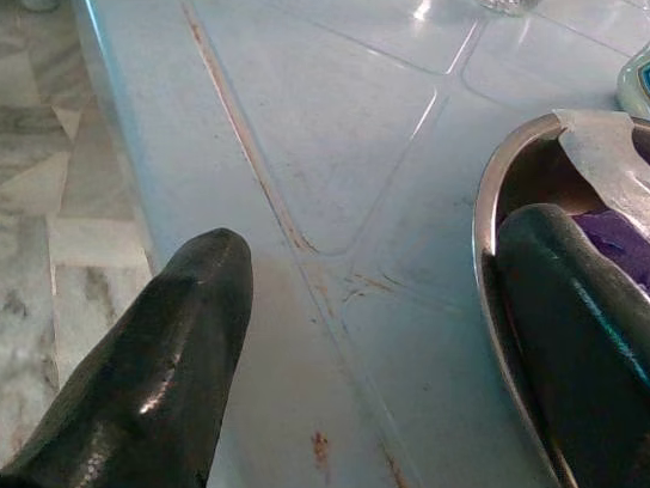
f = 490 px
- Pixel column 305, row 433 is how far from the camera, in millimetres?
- 94 mm.
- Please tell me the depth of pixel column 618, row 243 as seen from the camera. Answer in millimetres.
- Pixel column 618, row 243 sits about 117 mm away.
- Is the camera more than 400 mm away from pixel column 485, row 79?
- No
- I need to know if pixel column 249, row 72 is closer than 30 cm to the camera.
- Yes
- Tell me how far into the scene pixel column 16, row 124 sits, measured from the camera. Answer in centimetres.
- Estimated at 102.8 cm.
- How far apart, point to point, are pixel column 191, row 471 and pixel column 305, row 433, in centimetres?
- Estimated: 2.8 cm.
